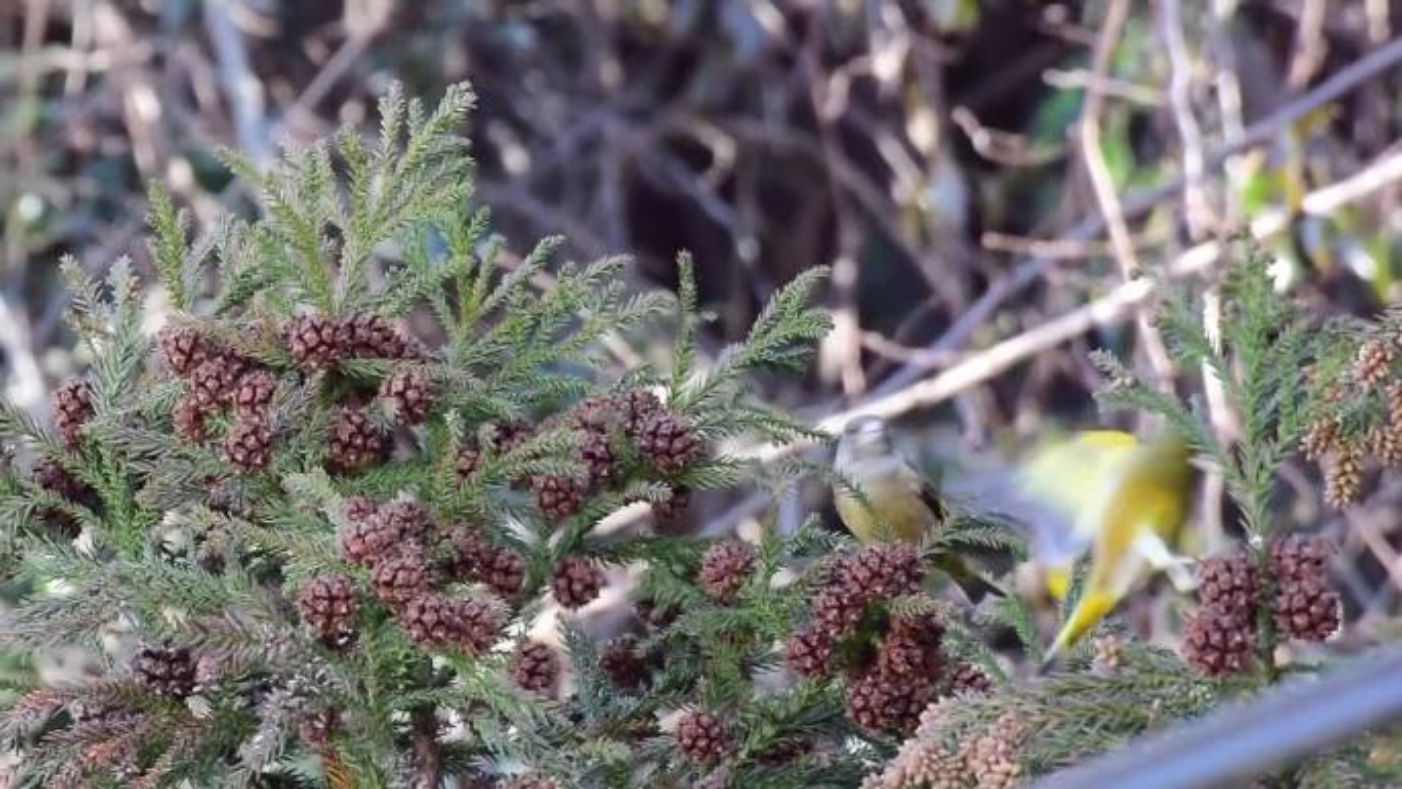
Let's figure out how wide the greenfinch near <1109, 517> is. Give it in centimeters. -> Maybe 7.0cm.
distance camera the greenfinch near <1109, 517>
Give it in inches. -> That's 56.2in.
